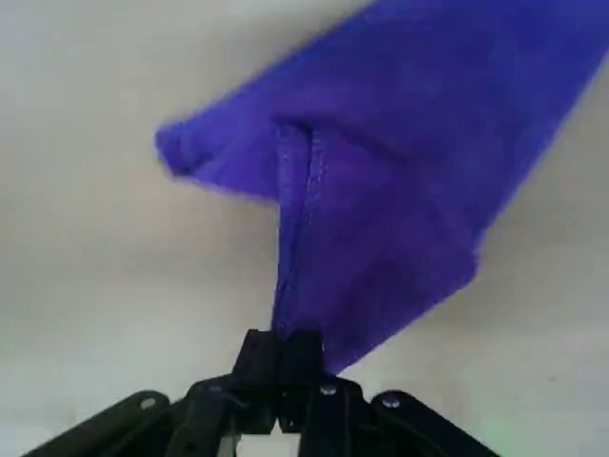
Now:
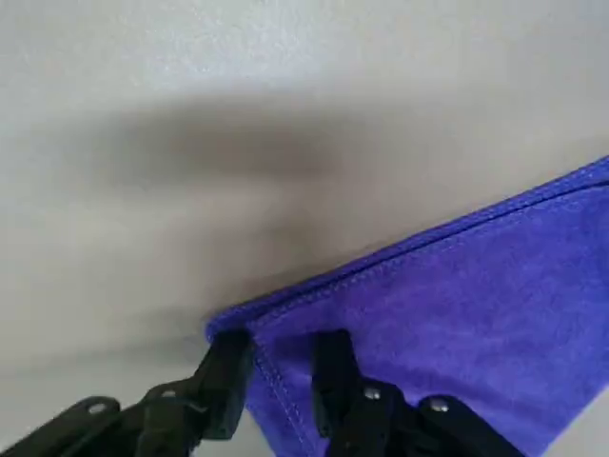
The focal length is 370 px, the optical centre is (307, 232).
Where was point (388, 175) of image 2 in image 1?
[256, 26]
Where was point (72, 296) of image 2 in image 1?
[57, 121]
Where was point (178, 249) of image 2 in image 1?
[115, 87]
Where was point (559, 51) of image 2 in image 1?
out of view
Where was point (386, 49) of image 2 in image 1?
out of view
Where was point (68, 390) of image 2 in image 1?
[70, 192]
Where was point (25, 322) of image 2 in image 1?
[33, 138]
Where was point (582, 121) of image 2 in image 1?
out of view
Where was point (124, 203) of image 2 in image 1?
[72, 48]
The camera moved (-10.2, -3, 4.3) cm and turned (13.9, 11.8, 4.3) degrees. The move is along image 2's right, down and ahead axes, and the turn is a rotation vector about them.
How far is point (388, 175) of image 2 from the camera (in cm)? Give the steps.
Same point in image 1: (256, 26)
Lens distortion: small
Corrected for the turn = (256, 26) rotated by (-13.9, -11.8, -4.3) degrees = (172, 131)
Shift in x = 172 − 388 = -216 px
Pixels from centre = 172 − 307 = -135 px
Depth = (focal length × move right − pixels from centre × move ahead) / shift = (370 × (-10.2) − (-135) × 4.3) / (-216) = (-3774 − (-580.5)) / (-216) = -3193.5 / (-216) = 14.8 cm
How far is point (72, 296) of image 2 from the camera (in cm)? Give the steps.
Same point in image 1: (57, 121)
Lens distortion: small
Corrected for the turn = (57, 121) rotated by (-13.9, -11.8, -4.3) degrees = (-66, 227)
Shift in x = -66 − 72 = -138 px
Pixels from centre = -66 − 307 = -373 px
Depth = (focal length × move right − pixels from centre × move ahead) / shift = (370 × (-10.2) − (-373) × 4.3) / (-138) = (-3774 − (-1603.9)) / (-138) = -2170.1 / (-138) = 15.7 cm
